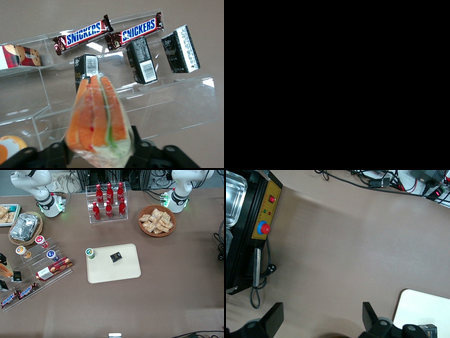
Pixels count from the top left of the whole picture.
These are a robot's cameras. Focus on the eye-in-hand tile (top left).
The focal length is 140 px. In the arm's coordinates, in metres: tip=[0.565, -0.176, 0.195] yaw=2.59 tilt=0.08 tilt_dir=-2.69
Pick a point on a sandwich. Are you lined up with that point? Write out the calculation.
Sandwich: at (98, 119)
Going straight down, the gripper lands at: (105, 130)
Error right in the picture ≈ -0.005 m
Error up in the picture ≈ 0.023 m
Picture right, in the arm's axes = (cos(yaw), sin(yaw)) = (cos(2.59), sin(2.59)) = (-0.852, 0.524)
Picture up, in the arm's axes = (-sin(yaw), cos(yaw)) = (-0.524, -0.852)
Move = error right * picture right + error up * picture up = -0.005 * (-0.852, 0.524) + 0.023 * (-0.524, -0.852) = (-0.008, -0.022) m
New position = tip + move = (0.565, -0.176) + (-0.008, -0.022) = (0.557, -0.198) m
Length of the move = sqrt((-0.008)^2 + (-0.022)^2) = 0.023 m
Lined up (within 0.02 m)? 0.023 >= 0.02, so no
